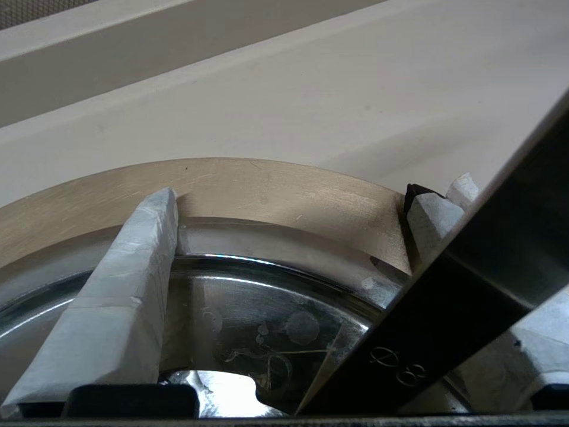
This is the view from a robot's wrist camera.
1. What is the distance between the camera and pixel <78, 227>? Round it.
The camera is 5 in from pixel <78, 227>.
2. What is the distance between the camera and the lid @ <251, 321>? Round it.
The camera is 5 in from the lid @ <251, 321>.
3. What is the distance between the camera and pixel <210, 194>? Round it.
The camera is 5 in from pixel <210, 194>.
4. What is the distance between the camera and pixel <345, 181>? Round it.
The camera is 5 in from pixel <345, 181>.
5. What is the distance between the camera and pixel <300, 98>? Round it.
The camera is 6 in from pixel <300, 98>.
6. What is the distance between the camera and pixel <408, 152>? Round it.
The camera is 6 in from pixel <408, 152>.
